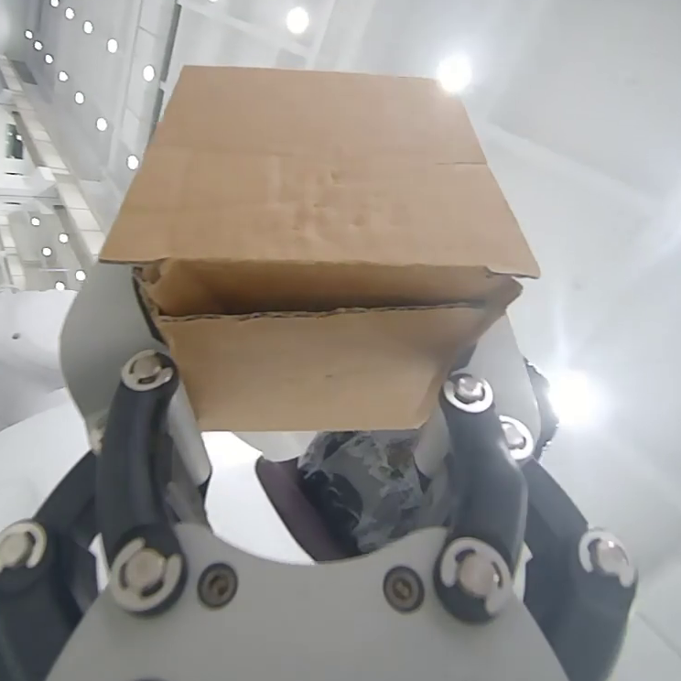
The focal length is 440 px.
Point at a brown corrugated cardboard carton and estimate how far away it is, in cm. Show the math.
Position in the image: (318, 236)
Endpoints: (104, 246), (532, 256)
Span in pixels = √((532 - 104)² + (256 - 246)²) = 428 px
Real span ≈ 8.4 cm
Distance from the camera = focal length × real span / span in pixels = 440 × 8.4 / 428 = 8.6 cm
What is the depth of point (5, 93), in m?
6.723
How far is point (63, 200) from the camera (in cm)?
709.2
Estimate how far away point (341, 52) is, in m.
6.375
